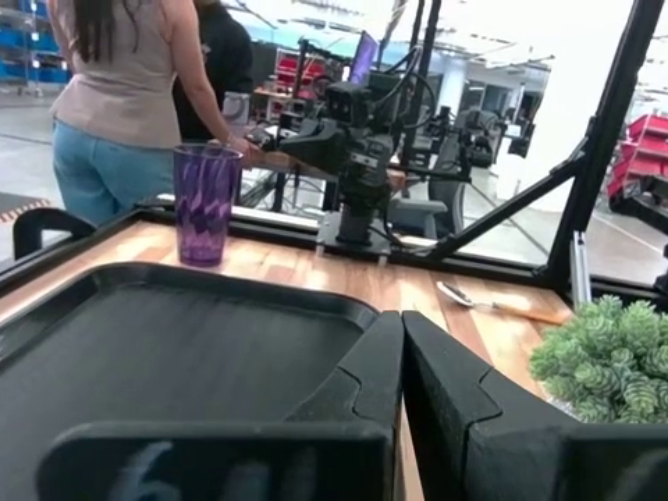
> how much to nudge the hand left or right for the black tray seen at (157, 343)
21.5 cm to the left.
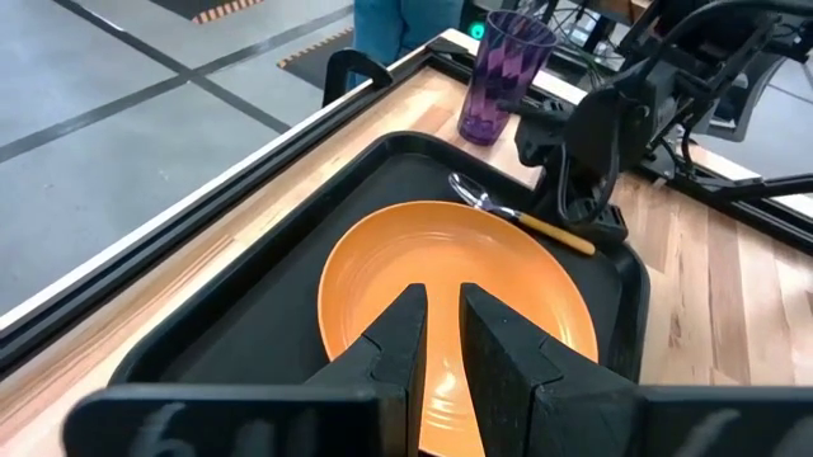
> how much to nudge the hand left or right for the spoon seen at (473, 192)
6.6 cm to the right.
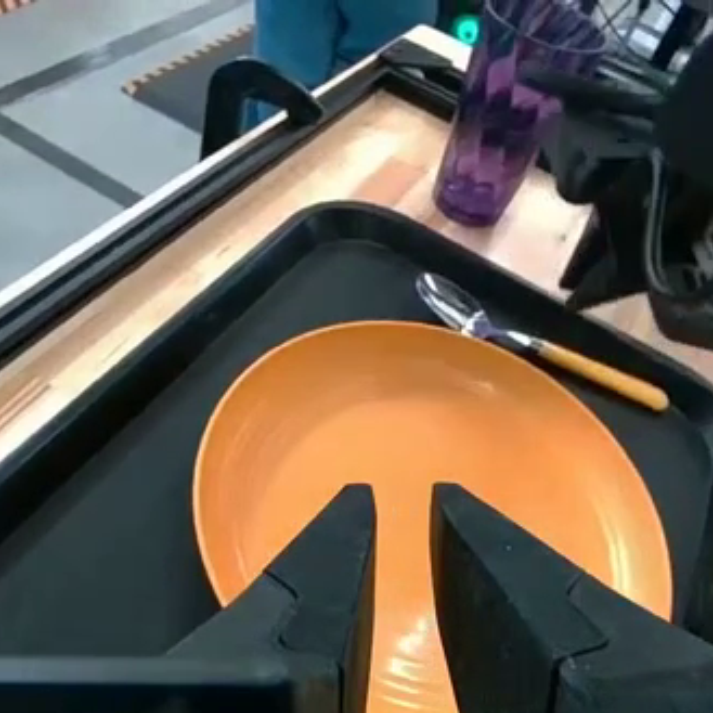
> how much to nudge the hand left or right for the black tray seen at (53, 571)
14.5 cm to the left.
